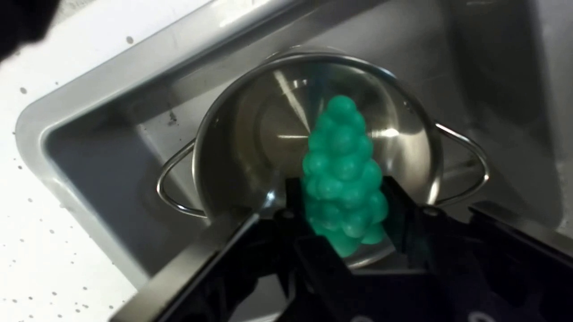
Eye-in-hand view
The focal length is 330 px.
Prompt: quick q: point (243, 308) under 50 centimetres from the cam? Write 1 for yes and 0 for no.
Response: 1

